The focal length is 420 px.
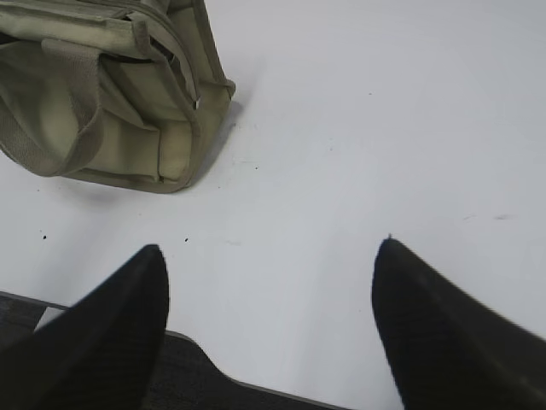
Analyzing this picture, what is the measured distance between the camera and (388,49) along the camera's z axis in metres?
0.494

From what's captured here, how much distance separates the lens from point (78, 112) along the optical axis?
1.042ft

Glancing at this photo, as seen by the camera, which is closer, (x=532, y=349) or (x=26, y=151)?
(x=532, y=349)

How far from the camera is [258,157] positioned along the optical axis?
0.416 meters

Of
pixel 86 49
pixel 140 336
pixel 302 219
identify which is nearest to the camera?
pixel 140 336

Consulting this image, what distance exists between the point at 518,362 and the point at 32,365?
76 millimetres

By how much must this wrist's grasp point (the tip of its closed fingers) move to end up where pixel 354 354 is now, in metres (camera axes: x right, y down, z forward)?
(0.058, 0.093, 0.182)

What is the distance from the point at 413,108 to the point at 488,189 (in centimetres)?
11.4

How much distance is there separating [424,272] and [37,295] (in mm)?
353

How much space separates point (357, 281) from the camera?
0.335 meters

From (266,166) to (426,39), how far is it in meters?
0.258

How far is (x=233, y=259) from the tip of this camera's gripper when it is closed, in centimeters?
23.9

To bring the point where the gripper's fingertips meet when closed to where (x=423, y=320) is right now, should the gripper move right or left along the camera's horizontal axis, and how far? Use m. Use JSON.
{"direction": "right", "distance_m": 0.032}

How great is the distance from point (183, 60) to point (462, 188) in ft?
0.866

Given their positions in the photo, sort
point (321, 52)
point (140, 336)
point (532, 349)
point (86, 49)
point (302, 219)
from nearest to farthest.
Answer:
point (532, 349) → point (140, 336) → point (86, 49) → point (302, 219) → point (321, 52)

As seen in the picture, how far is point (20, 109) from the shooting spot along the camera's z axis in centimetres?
34.2

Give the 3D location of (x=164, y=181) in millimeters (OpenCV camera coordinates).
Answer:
(-101, -7, 384)

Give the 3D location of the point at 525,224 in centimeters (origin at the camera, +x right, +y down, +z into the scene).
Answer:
(20.9, 2.9, 35.1)

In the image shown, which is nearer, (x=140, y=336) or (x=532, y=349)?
(x=532, y=349)

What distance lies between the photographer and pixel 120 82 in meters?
0.320

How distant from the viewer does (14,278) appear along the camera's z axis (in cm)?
36.4

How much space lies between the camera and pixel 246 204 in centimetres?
38.6

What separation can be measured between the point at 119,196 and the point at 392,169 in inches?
10.27

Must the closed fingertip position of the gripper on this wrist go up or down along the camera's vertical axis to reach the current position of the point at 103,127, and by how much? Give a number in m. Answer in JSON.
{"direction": "up", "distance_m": 0.074}

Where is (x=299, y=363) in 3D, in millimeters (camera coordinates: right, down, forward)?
(17, 125, 303)

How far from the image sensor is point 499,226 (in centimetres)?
35.1
